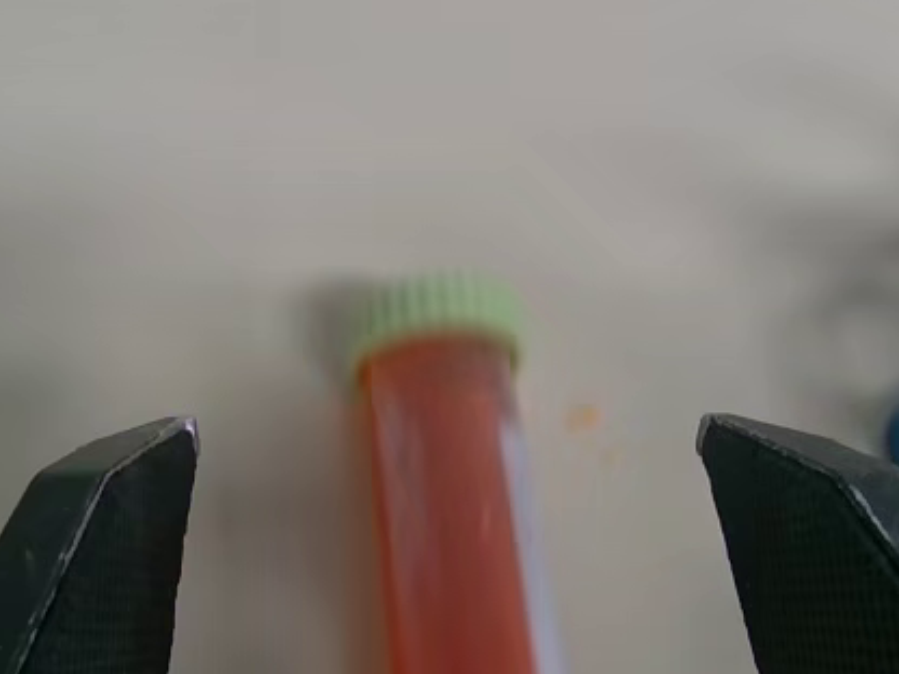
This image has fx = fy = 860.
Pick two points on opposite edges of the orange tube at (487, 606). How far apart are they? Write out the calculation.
Actual size ≈ 2.7 cm
Endpoints: (389, 621), (547, 598)
Apparent size = sqrt((547 - 389)^2 + (621 - 598)^2) = 160 px
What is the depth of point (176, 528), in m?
0.093
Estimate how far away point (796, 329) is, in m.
0.215
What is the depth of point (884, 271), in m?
0.232
